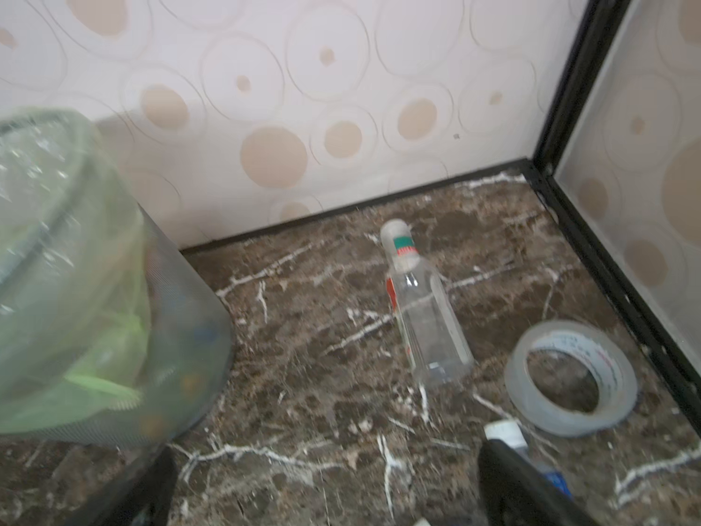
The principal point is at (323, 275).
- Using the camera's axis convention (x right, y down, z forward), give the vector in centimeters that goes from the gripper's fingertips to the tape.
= (25.2, 0.7, 22.6)
